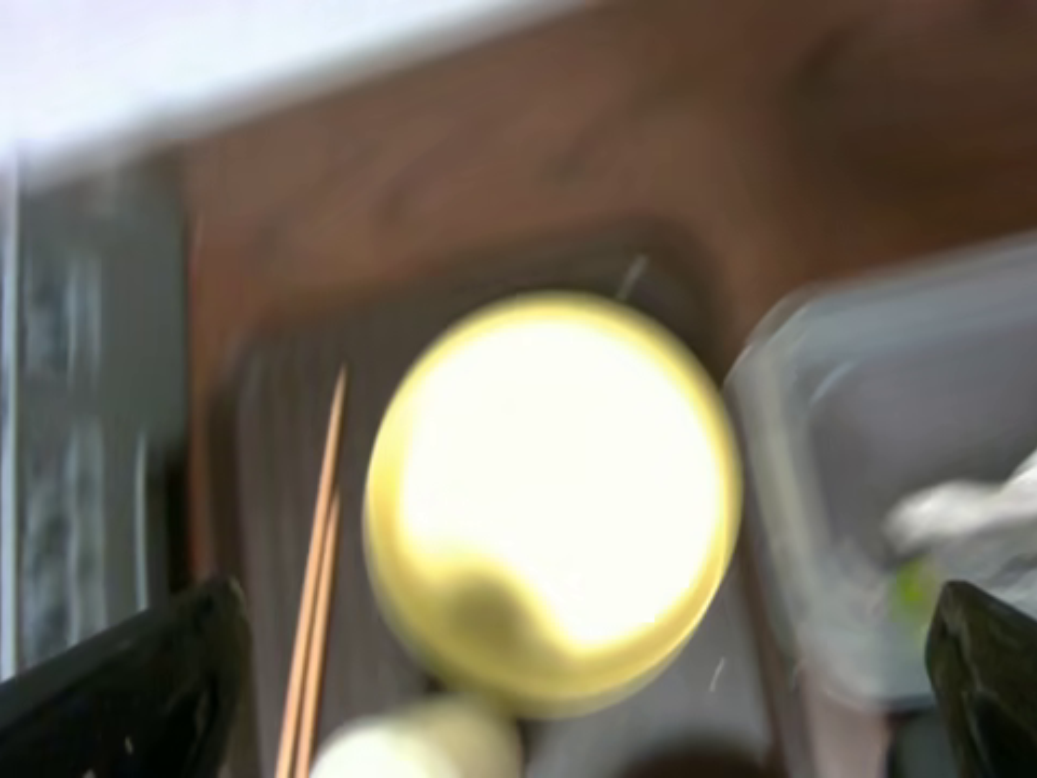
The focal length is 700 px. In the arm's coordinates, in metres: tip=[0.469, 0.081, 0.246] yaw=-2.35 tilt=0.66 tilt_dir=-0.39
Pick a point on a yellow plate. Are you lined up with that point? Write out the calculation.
Yellow plate: pixel (554, 483)
Where the gripper would land, going straight down: (728, 549)
Offset right in the image ≈ -0.085 m
Offset up in the image ≈ 0.031 m
Image right, in the arm's axes = (cos(yaw), sin(yaw)) = (cos(-2.35), sin(-2.35)) = (-0.703, -0.711)
Image up, in the arm's axes = (-sin(yaw), cos(yaw)) = (0.711, -0.703)
Move = offset right * image right + offset up * image up = -0.085 * (-0.703, -0.711) + 0.031 * (0.711, -0.703) = (0.082, 0.039) m
Goal = tip + move = (0.469, 0.081) + (0.082, 0.039) = (0.551, 0.120) m
Length of the move = sqrt(0.082^2 + 0.039^2) = 0.091 m
Lined up (within 0.02 m)? 0.091 >= 0.02, so no
